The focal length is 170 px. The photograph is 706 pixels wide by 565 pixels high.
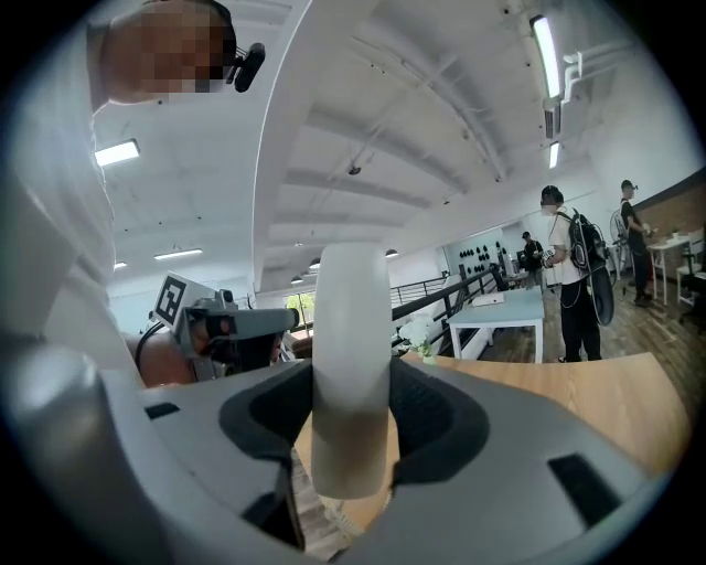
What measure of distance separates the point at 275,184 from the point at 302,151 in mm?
1947

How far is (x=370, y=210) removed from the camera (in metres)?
5.28

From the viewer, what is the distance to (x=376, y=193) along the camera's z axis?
4.23 m

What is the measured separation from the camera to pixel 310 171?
2.97 meters

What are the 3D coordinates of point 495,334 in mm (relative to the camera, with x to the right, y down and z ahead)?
(2271, 878, 2097)

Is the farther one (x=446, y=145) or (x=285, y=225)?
(x=285, y=225)

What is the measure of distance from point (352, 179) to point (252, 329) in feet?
13.93

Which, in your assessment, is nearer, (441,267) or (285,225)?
(285,225)

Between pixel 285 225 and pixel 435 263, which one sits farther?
pixel 435 263

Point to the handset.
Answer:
[350,365]

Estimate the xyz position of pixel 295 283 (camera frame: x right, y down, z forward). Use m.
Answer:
(-2.503, 0.138, 6.946)

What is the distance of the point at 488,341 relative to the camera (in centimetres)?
191.4

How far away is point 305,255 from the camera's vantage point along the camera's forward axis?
6940 millimetres

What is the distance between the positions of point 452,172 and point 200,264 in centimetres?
752.9

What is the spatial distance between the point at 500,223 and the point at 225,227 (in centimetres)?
805.7

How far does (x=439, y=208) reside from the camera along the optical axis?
5.60 metres

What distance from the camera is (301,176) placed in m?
3.02

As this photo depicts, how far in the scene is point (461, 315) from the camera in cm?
143.3
